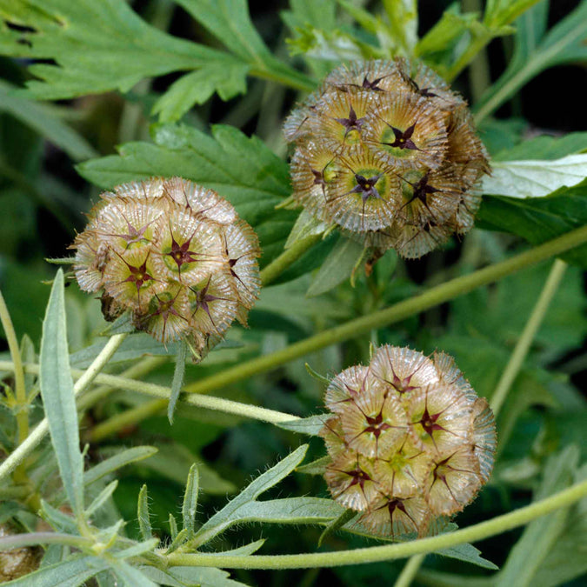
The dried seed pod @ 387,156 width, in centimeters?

Roughly 2.5 centimeters

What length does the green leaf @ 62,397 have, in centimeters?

Roughly 3.0 centimeters

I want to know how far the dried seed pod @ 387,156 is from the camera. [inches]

Roughly 5.9 inches

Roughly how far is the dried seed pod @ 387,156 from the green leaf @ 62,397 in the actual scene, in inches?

Roughly 2.1 inches

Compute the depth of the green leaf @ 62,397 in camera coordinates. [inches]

Roughly 5.4 inches

